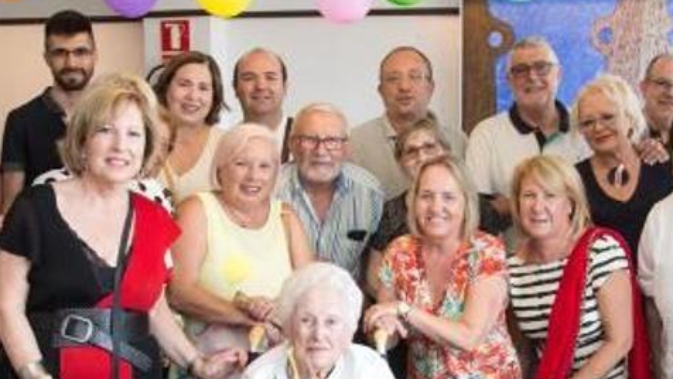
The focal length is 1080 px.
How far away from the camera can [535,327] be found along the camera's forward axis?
284 centimetres

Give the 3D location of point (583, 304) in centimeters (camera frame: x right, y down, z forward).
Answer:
(64, 30, 275)

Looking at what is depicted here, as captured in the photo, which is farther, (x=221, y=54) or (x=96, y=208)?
(x=221, y=54)

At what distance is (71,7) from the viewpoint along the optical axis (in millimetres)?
8225

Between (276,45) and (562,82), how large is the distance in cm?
210

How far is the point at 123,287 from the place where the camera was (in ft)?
8.26

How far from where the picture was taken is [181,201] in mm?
3013

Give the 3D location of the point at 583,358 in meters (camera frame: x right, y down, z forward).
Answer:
(0.65, 0.44, 2.79)

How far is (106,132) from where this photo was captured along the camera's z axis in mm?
2497

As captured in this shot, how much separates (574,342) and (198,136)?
143 cm

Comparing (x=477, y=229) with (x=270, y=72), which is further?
(x=270, y=72)

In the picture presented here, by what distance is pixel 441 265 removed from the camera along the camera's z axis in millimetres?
2799

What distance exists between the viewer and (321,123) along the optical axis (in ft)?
10.4

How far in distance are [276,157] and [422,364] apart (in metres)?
0.67

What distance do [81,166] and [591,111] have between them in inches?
57.6

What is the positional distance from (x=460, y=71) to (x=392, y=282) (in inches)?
193

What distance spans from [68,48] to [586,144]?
1.84 metres

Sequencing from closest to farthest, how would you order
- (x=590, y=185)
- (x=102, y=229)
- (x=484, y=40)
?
1. (x=102, y=229)
2. (x=590, y=185)
3. (x=484, y=40)

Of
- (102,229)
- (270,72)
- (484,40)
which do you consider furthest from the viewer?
(484,40)

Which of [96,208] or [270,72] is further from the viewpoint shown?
[270,72]

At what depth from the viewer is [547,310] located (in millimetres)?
2808

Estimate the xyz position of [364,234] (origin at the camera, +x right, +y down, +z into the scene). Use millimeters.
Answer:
(83, 134, 3249)

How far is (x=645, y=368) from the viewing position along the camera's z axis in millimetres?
2852
